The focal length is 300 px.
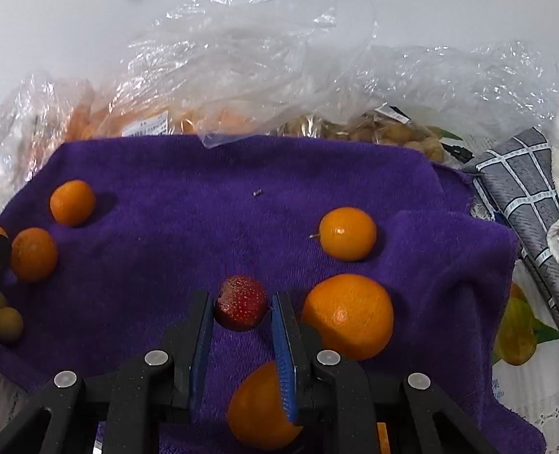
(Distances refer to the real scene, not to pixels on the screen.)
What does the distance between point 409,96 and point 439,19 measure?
15.8cm

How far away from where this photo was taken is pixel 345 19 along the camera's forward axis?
197 millimetres

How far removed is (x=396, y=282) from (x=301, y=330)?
0.258 feet

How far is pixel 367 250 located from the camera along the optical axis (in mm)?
165

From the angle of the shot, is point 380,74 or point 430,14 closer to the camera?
point 380,74

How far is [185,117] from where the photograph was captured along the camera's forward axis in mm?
242

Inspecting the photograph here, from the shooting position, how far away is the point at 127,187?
0.23 m

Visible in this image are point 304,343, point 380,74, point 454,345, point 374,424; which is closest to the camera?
point 374,424

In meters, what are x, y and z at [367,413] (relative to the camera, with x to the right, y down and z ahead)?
(0.022, 0.043, 0.058)

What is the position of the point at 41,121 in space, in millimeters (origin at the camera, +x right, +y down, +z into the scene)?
(-263, -121, 242)

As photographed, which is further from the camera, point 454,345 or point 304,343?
point 454,345

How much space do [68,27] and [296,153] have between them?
13.32 inches

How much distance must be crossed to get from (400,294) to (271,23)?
9.36 inches

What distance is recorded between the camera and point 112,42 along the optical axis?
26.7 centimetres

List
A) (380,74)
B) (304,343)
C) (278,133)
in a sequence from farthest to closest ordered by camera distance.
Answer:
(278,133)
(380,74)
(304,343)

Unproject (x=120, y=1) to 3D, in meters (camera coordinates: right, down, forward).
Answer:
(-0.170, -0.259, 0.231)

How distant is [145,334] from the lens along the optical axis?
145mm

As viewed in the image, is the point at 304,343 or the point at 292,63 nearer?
the point at 304,343

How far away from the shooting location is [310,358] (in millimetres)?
82

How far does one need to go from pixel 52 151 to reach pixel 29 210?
87 mm

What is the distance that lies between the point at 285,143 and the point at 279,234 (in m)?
0.07

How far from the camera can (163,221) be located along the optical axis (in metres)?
0.20

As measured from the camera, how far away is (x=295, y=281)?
16.6cm
